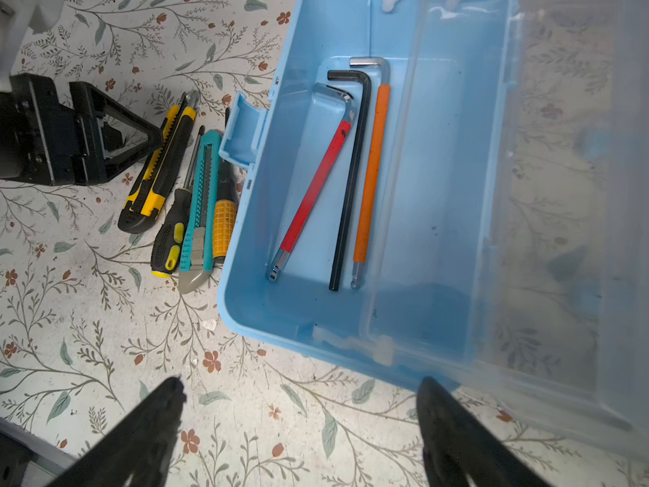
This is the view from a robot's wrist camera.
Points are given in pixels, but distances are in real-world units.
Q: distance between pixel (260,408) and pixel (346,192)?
Approximately 190mm.
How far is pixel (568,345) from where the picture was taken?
Approximately 211mm.
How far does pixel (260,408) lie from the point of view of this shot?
Approximately 230mm.
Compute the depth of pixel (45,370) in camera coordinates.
Approximately 263mm.
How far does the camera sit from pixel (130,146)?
Approximately 224mm.
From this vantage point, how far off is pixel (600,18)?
Approximately 252mm.
